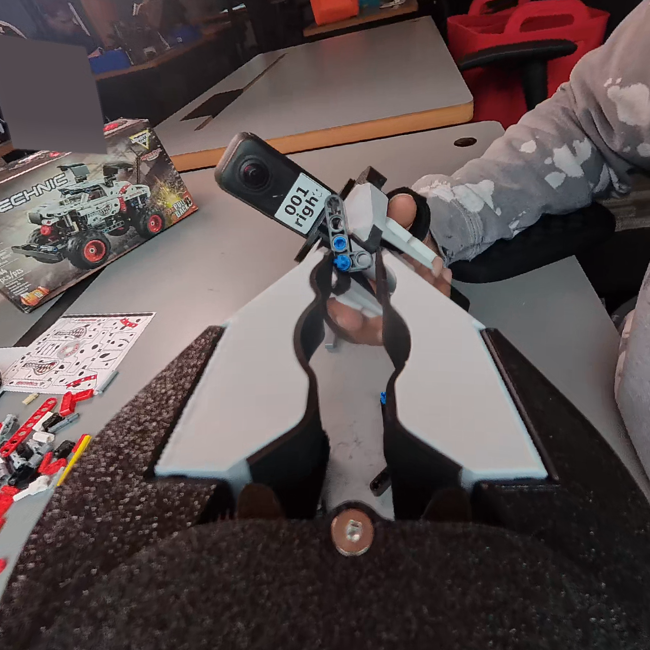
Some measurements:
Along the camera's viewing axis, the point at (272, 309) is 103 mm out.
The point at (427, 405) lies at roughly 75 mm from the camera.
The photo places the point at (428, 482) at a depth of 73 mm.
